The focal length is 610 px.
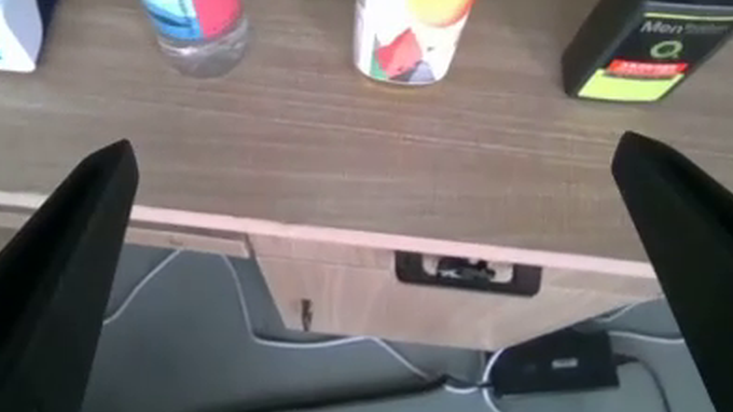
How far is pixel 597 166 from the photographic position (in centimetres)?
38.8

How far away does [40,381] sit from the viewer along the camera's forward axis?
0.08m

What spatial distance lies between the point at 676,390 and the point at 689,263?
1121 millimetres

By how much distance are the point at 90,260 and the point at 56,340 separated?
0.02 metres

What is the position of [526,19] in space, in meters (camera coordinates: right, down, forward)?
(0.110, -0.128, 0.421)

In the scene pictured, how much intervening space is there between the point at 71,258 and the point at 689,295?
102mm

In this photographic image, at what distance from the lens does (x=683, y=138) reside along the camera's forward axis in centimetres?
40.1

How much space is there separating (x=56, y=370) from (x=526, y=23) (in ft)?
1.30

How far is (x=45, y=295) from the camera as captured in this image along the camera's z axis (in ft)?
0.28

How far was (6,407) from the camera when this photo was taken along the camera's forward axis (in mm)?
72

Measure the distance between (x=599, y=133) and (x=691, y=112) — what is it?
2.54 inches

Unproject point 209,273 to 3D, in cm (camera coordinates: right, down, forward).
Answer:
(-26.3, 11.3, 101.7)

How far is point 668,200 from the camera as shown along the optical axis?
112 millimetres

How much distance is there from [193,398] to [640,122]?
82.0cm

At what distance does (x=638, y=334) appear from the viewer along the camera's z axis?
3.594 feet

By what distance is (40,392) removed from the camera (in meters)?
0.08

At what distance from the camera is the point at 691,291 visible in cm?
10.7

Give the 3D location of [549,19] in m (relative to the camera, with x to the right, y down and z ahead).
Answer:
(0.125, -0.128, 0.423)
